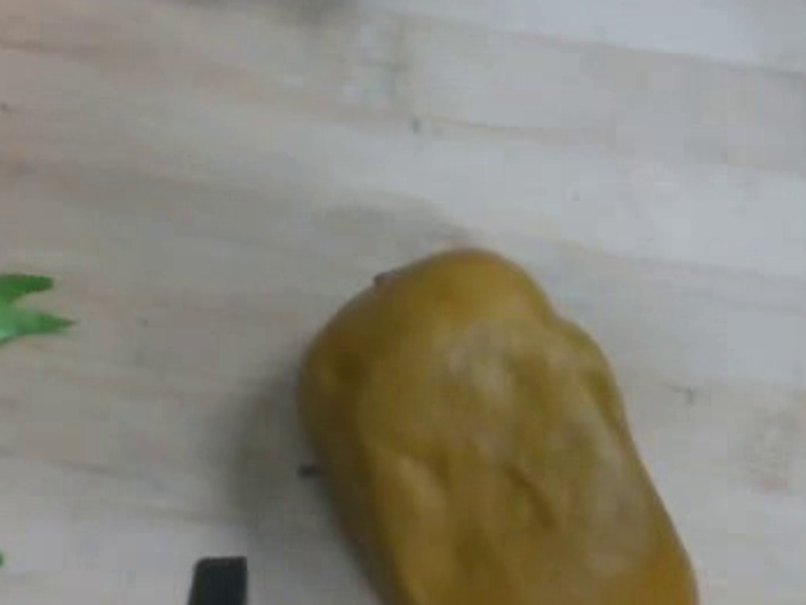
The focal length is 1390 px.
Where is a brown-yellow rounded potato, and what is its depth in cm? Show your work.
Pixel: (463, 412)
Edge pixels: (365, 558), (634, 448)
Size in pixels = √((634 − 365)² + (558 − 448)²) = 291 px
Physical size ≈ 5.2 cm
Depth = focal length × physical size / size in pixels = 1390 × 5.2 / 291 = 24.8 cm
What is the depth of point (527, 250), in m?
0.300
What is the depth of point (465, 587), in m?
0.239
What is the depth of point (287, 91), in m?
0.303
